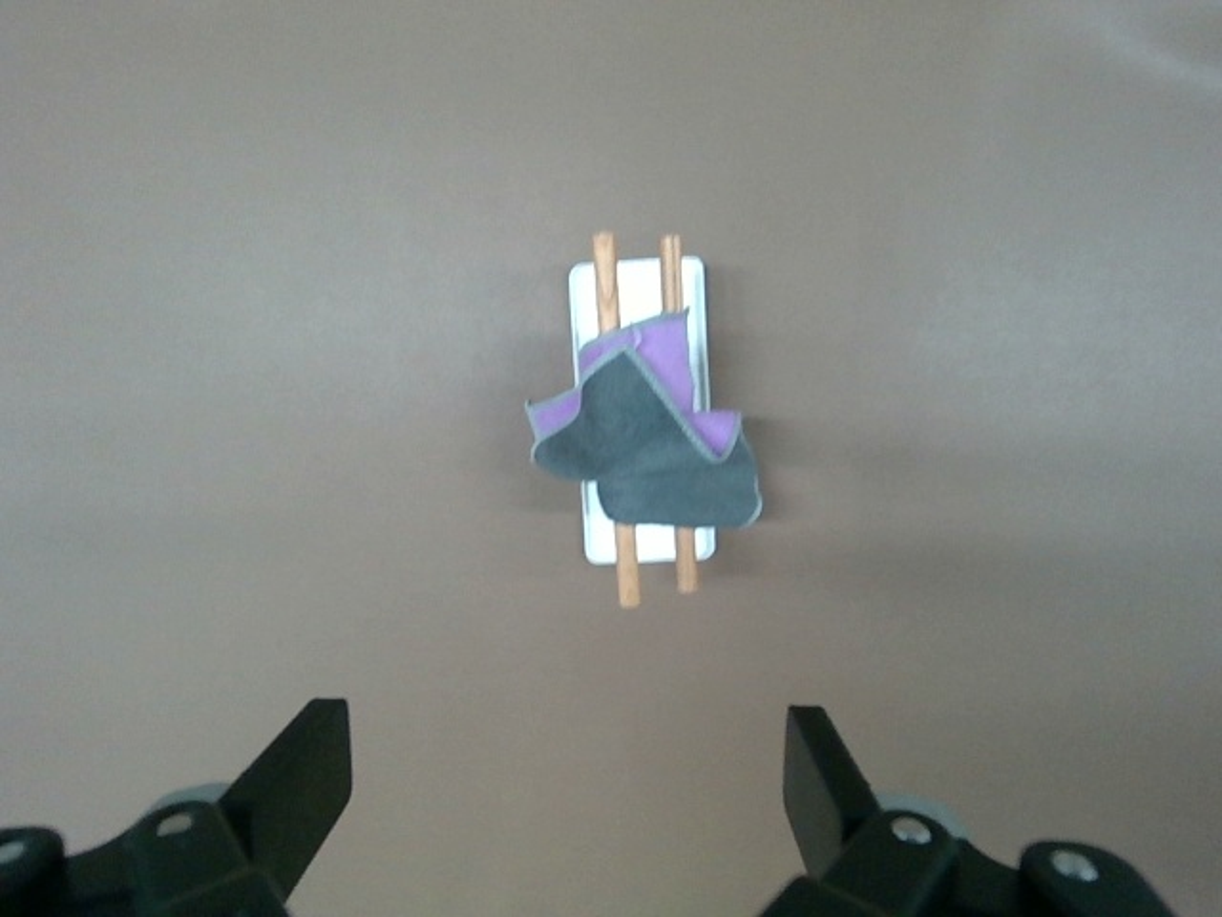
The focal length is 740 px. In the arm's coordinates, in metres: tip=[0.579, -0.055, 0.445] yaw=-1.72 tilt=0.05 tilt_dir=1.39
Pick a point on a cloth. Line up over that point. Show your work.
Cloth: pixel (669, 463)
Going straight down, the gripper lands at: (626, 521)
Offset right in the picture ≈ 0.028 m
Offset up in the picture ≈ 0.038 m
Picture right, in the arm's axes = (cos(yaw), sin(yaw)) = (cos(-1.72), sin(-1.72)) = (-0.149, -0.989)
Picture up, in the arm's axes = (-sin(yaw), cos(yaw)) = (0.989, -0.149)
Move = offset right × picture right + offset up × picture up = 0.028 × (-0.149, -0.989) + 0.038 × (0.989, -0.149) = (0.033, -0.033) m
Target = tip + move = (0.579, -0.055) + (0.033, -0.033) = (0.612, -0.088) m
Distance to move = √(0.033² + (-0.033)²) = 0.047 m
Lined up before moving (within 0.02 m)? 0.047 ≥ 0.02, so no
